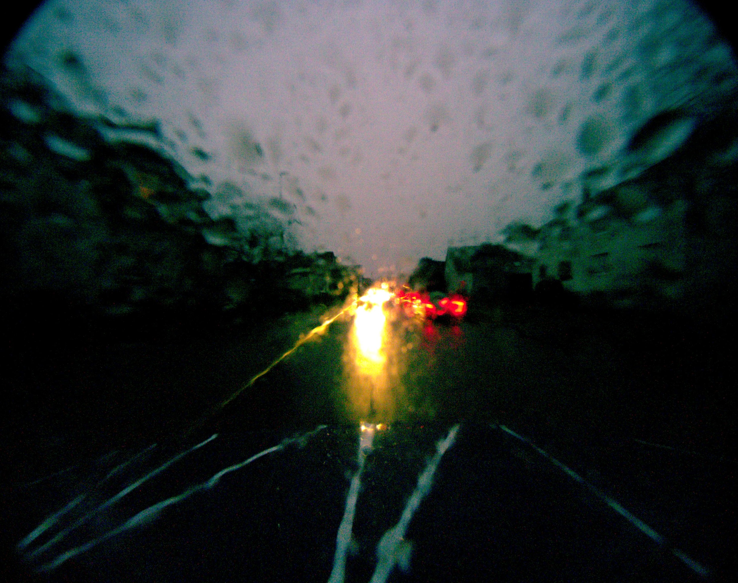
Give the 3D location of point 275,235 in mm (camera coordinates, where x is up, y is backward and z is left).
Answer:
(2623, -11572, 4232)

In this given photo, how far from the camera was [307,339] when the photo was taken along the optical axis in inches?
355

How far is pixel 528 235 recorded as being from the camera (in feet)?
88.9

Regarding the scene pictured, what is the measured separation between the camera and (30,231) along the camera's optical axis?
25.1 feet

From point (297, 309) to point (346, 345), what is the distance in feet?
39.7

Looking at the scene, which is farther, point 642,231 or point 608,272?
point 608,272

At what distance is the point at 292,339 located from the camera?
8756mm

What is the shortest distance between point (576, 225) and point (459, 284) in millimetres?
22411

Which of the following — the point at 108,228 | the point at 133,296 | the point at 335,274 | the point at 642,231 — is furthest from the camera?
the point at 335,274

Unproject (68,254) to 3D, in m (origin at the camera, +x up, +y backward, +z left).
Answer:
(1.16, -7.63, 8.90)

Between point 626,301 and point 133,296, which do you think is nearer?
point 133,296

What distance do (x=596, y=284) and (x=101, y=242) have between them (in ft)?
86.6

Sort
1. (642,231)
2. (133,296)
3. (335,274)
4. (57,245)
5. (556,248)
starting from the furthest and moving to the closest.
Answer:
(335,274) → (556,248) → (642,231) → (133,296) → (57,245)

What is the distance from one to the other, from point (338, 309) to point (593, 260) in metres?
19.7

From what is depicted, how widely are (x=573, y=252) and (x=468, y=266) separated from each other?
59.9 feet

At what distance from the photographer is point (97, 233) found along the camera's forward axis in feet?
27.7

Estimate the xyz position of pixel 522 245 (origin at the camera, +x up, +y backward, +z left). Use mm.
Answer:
(8454, -44556, -26089)

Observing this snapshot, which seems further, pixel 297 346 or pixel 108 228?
pixel 108 228

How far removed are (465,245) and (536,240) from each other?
65.3ft

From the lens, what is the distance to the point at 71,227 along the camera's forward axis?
7678mm

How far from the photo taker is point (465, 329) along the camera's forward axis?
1132 centimetres

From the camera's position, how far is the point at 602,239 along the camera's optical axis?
17463 millimetres

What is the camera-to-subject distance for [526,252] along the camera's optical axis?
43.2m
